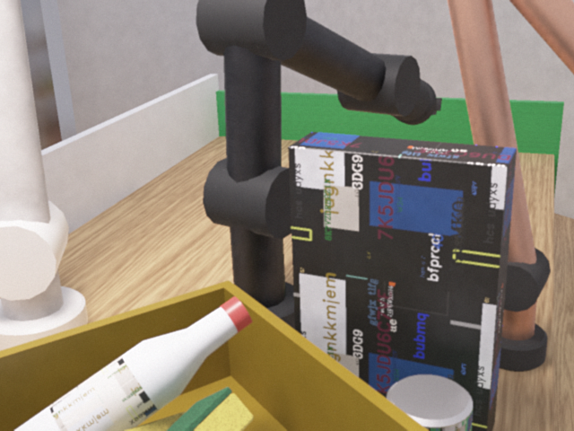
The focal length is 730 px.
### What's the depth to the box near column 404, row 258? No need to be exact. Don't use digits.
Sixty-eight centimetres.

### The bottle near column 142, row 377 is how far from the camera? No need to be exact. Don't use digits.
Sixty-four centimetres.

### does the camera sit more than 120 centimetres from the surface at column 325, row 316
No.

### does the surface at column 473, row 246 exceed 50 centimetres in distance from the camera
Yes.

